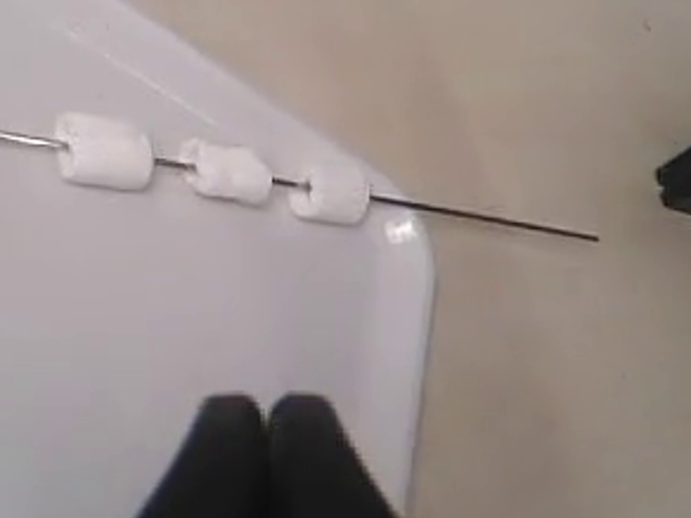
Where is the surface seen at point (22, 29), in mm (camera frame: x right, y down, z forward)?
(-98, -70, 344)

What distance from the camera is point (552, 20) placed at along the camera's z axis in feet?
1.85

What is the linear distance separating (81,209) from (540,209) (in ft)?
0.74

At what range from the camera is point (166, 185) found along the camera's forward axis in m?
0.36

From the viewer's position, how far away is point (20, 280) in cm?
31.5

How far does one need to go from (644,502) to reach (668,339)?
84mm

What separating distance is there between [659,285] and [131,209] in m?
0.28

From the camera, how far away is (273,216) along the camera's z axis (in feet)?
1.27

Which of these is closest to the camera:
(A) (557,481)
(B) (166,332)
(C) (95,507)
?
(C) (95,507)

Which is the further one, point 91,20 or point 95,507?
point 91,20

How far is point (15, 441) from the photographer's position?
0.979 feet

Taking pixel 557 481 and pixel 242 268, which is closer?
pixel 242 268

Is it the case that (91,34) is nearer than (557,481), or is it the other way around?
(91,34)

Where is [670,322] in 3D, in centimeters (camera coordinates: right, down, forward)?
(14.1, 2.7, 52.7)

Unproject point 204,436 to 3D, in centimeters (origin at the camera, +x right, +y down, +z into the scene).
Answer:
(-1.3, 1.6, 10.6)

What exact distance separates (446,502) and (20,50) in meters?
0.20

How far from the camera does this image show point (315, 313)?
0.39 metres

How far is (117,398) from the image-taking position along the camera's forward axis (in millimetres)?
323

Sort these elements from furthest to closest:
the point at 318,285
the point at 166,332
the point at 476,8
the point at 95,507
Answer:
1. the point at 476,8
2. the point at 318,285
3. the point at 166,332
4. the point at 95,507

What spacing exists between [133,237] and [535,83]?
0.25m

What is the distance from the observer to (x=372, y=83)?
1.500 ft

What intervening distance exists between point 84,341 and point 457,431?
14.8cm

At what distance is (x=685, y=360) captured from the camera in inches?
20.55
